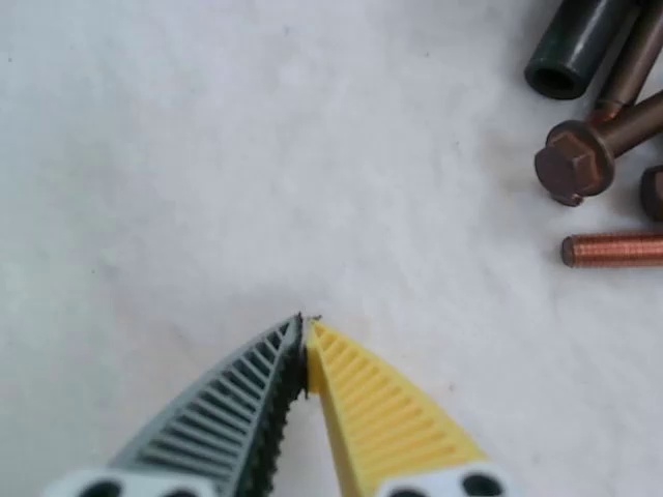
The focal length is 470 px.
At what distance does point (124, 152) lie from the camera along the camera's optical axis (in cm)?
16.8

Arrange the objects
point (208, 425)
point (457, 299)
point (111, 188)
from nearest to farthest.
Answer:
1. point (208, 425)
2. point (457, 299)
3. point (111, 188)

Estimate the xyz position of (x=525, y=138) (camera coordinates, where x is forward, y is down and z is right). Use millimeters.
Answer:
(149, -35, 61)

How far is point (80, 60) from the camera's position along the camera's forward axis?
0.177m

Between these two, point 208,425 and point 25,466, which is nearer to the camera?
point 208,425

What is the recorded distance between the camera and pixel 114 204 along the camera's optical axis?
16.5cm

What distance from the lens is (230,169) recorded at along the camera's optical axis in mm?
161

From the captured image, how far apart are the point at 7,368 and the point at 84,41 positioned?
0.401ft

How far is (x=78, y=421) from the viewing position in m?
0.153

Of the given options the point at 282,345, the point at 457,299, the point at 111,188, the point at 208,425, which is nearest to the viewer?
the point at 208,425

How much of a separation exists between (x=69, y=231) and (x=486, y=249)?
14.2cm

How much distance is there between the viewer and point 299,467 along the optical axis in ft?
0.462

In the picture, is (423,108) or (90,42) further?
(90,42)

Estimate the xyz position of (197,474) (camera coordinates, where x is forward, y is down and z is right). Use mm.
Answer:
(78, 37, -23)

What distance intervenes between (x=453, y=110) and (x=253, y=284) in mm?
87

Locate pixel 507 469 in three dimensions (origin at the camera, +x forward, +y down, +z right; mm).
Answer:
(133, 62, 49)

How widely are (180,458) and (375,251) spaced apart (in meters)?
0.087

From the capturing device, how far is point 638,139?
0.421 feet

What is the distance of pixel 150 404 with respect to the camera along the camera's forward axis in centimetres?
15.1

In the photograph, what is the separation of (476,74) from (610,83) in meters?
0.040

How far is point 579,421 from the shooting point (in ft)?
0.436

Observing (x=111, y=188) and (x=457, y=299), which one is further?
(x=111, y=188)

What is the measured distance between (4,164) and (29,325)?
0.062 m
